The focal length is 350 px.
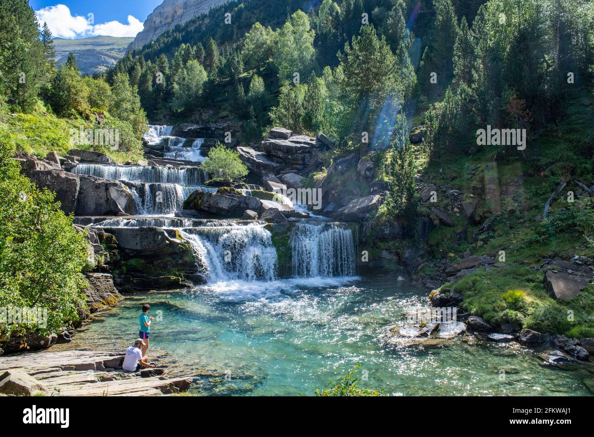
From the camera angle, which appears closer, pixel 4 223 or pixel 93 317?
pixel 4 223

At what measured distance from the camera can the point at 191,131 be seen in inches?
3081

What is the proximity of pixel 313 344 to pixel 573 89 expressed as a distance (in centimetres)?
3574

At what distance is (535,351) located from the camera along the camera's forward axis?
1377cm

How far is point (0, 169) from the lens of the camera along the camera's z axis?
12211mm

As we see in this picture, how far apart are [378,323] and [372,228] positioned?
14.0 m

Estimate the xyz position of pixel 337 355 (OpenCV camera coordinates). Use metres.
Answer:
(1.68, 5.63, 14.30)

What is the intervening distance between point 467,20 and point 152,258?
69742mm

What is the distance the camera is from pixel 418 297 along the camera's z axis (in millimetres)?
21969

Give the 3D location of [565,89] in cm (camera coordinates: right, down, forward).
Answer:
(2405, -1157, 3112)

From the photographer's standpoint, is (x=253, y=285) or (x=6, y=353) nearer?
(x=6, y=353)

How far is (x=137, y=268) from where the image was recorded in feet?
82.2

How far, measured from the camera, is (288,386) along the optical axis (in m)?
11.7

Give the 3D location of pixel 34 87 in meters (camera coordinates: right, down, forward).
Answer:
(-34.35, -17.16, 45.53)

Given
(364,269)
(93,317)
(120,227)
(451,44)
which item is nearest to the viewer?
(93,317)

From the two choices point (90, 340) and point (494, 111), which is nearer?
point (90, 340)

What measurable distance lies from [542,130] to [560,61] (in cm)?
688

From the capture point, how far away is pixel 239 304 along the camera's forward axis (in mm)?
22000

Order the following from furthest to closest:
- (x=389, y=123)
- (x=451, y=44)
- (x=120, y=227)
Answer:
(x=451, y=44), (x=389, y=123), (x=120, y=227)

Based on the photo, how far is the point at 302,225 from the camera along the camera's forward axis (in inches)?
1208

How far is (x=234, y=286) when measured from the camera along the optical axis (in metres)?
26.3

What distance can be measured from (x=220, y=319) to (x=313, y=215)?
21.2 m
